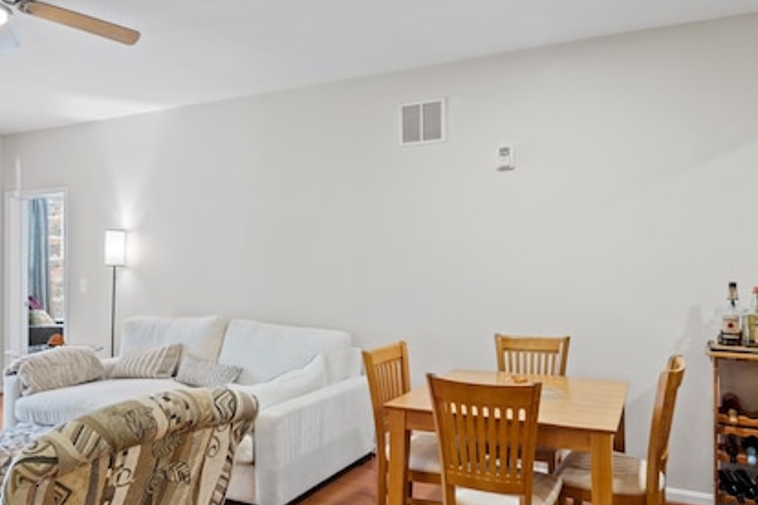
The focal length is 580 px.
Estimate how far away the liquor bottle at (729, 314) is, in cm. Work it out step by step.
Edges: (736, 282), (725, 345)
True size ~ 33.6 cm
Size in pixels = sqrt((736 - 725)**2 + (345 - 282)**2) = 64 px
Distance from the camera = focal length * true size / size in pixels = 580 * 33.6 / 64 = 304.5 cm
